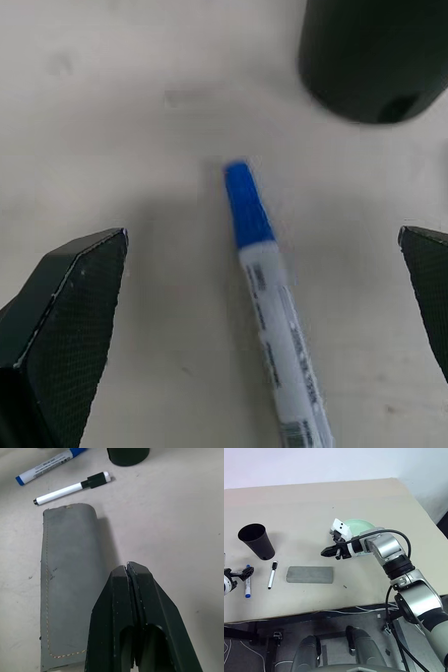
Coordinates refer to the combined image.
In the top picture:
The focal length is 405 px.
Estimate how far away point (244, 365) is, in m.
0.132
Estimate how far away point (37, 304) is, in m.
0.064
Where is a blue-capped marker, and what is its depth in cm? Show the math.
Location: (270, 306)
Edge pixels: (255, 312), (294, 301)
Span in pixels = √((294 - 255)² + (312 - 301)²) = 41 px
Physical span ≈ 1.3 cm
Depth = focal length × physical span / span in pixels = 405 × 1.3 / 41 = 12.8 cm
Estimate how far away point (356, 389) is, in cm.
12.8
